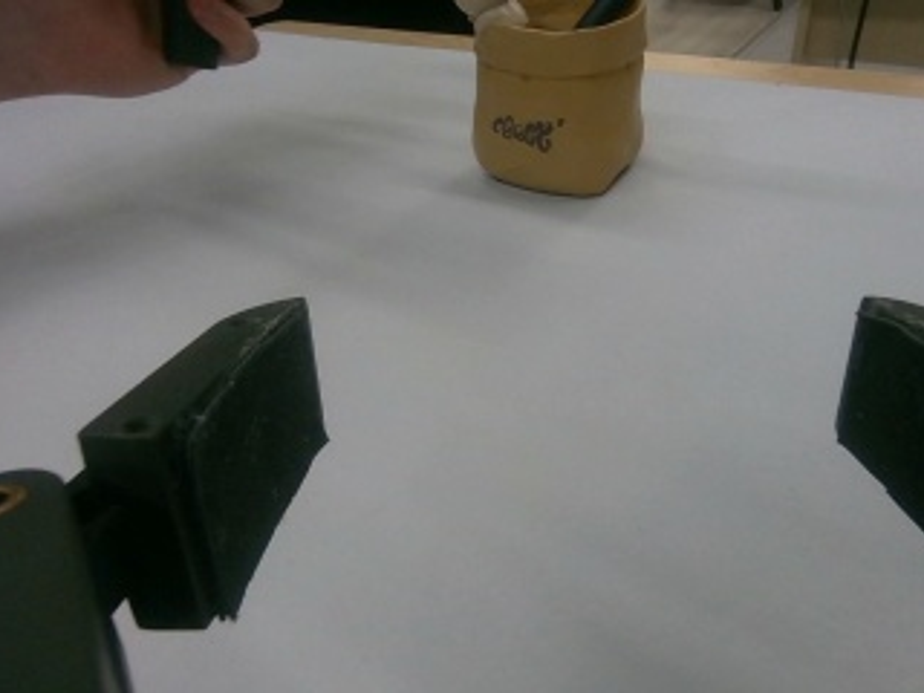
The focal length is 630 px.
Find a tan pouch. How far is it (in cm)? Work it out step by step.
Location: (561, 79)
Opposite edges: (478, 94), (639, 99)
Apparent size = √((639 − 478)² + (99 − 94)²) = 161 px
Actual size ≈ 7.6 cm
Distance from the camera = focal length × actual size / apparent size = 630 × 7.6 / 161 = 29.7 cm
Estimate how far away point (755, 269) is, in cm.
25.0
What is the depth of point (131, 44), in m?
0.30
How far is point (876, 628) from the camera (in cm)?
14.2
